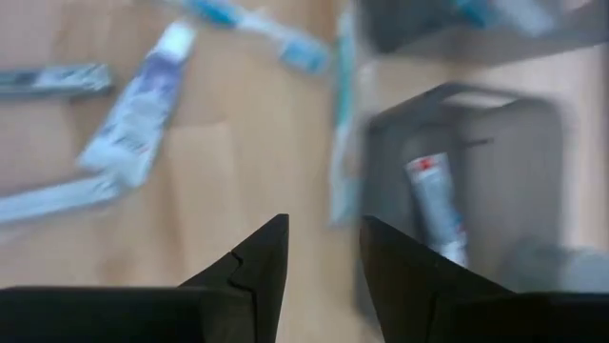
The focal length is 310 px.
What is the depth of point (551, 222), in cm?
25.9
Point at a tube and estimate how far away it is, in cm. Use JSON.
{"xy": [437, 206], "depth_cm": 26.3}
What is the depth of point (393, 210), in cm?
26.8
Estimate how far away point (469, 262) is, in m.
0.296
